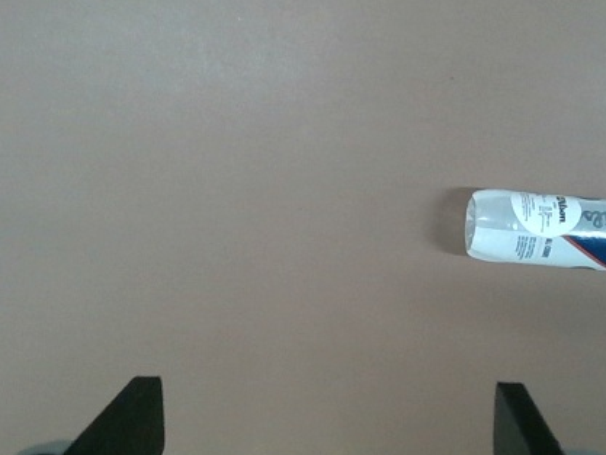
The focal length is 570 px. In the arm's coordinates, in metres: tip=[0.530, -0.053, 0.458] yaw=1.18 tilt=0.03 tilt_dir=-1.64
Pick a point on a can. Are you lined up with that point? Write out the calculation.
Can: pixel (510, 227)
Where the gripper would land: (368, 216)
Error right in the picture ≈ 0.141 m
Error up in the picture ≈ -0.004 m
Picture right, in the arm's axes = (cos(yaw), sin(yaw)) = (cos(1.18), sin(1.18)) = (0.381, 0.925)
Picture up, in the arm's axes = (-sin(yaw), cos(yaw)) = (-0.925, 0.381)
Move = error right · picture right + error up · picture up = 0.141 · (0.381, 0.925) + (-0.004) · (-0.925, 0.381) = (0.057, 0.129) m
Goal = tip + move = (0.530, -0.053) + (0.057, 0.129) = (0.587, 0.076) m
Length of the move = √(0.057² + 0.129²) = 0.141 m
Lined up (within 0.02 m)? 0.141 ≥ 0.02, so no
